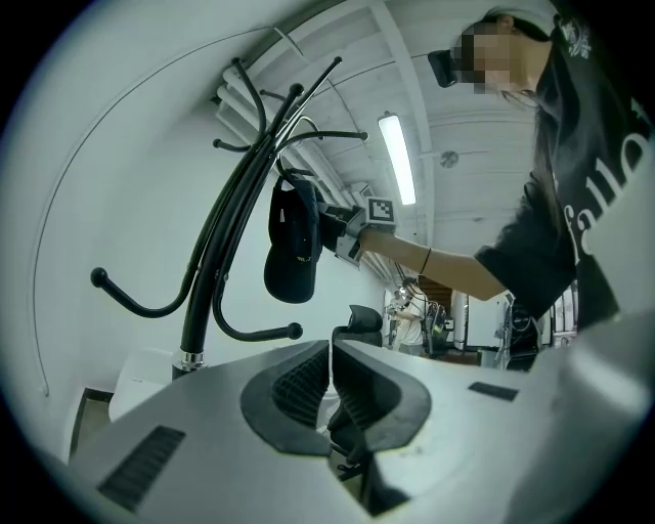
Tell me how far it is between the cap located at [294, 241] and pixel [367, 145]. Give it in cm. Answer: roughly 189.0 centimeters
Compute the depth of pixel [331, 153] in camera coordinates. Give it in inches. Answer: I'd estimate 67.2 inches.
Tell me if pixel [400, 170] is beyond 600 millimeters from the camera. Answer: yes
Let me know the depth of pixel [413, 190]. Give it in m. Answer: 1.633 meters from the camera.
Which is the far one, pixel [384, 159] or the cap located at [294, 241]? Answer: Pixel [384, 159], I'd say.
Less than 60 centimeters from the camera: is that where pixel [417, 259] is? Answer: yes
